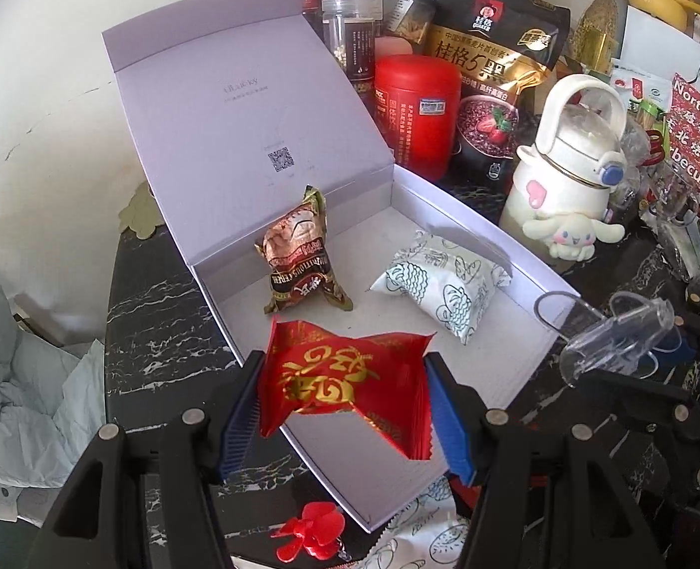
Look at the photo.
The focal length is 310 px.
Input: Straight-line distance, the point at (238, 113) to the point at (261, 531)?
(1) 23.9 centimeters
(2) 17.1 centimeters
(3) 12.2 centimeters
(4) 33.5 centimeters
Output: (4)
Input: Between the point at (436, 332) and the point at (129, 233), what's the distance?
(1) 40.3 centimeters
(2) 20.9 centimeters
Output: (1)
Input: Can you estimate how far the point at (310, 180) is from the point at (121, 97)?
(1) 20.9 centimeters
(2) 30.4 centimeters
Output: (1)
Input: The point at (121, 97) — depth?
(1) 18.5 centimeters
(2) 34.9 centimeters
(3) 5.2 centimeters
(4) 9.8 centimeters
Output: (1)
Input: Range to the point at (261, 531)?
(1) 15.3 centimeters
(2) 8.1 centimeters
(3) 28.8 centimeters
(4) 4.3 centimeters
Output: (1)
Input: How far away does the point at (436, 332) sit from the point where this was shot?
(1) 24.1 centimeters
(2) 39.3 centimeters
(3) 63.9 centimeters
Output: (1)
